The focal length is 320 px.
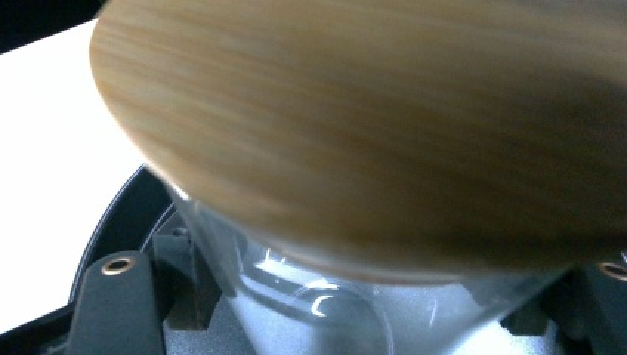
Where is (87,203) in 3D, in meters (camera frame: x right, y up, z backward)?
(-0.148, -0.017, -0.210)

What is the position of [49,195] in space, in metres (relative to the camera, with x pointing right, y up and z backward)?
(-0.177, -0.012, -0.215)

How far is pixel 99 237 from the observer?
152mm

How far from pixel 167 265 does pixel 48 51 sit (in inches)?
15.17

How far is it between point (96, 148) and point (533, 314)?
278 mm

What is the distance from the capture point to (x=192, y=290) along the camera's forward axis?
7.3 cm

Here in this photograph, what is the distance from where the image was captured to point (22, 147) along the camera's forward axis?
244 mm

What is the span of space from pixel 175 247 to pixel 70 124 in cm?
25.7

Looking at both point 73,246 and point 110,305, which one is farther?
point 73,246

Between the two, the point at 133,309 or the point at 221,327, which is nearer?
the point at 133,309

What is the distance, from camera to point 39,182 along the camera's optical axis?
0.22m

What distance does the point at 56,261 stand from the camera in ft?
0.61

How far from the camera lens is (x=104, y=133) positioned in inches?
9.93

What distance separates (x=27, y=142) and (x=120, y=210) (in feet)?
0.49

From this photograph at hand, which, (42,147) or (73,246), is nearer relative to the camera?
(73,246)

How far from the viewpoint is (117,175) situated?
0.23 metres

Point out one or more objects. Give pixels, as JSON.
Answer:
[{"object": "wooden-lidded jar", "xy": [385, 133]}]

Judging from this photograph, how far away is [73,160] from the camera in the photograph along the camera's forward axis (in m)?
0.23
